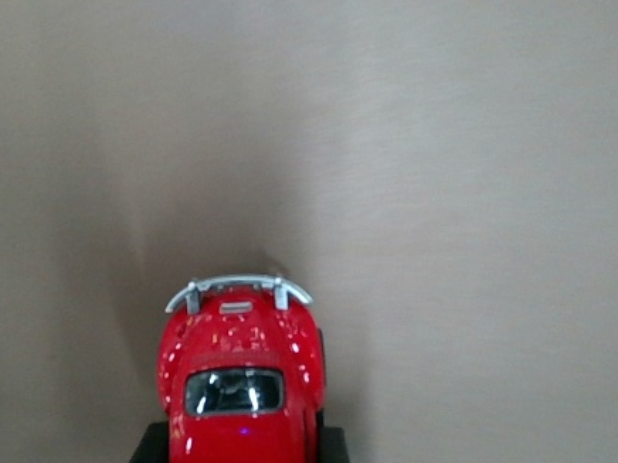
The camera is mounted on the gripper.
Measured point to point, the point at [63, 394] and the red beetle toy at [241, 442] are 0.068 m apart.
Measured point to point, the point at [447, 450] and the point at [172, 129] are 0.132 m apart.
Measured point to point, the point at [374, 412] and the point at [142, 53] are 0.128 m apart.
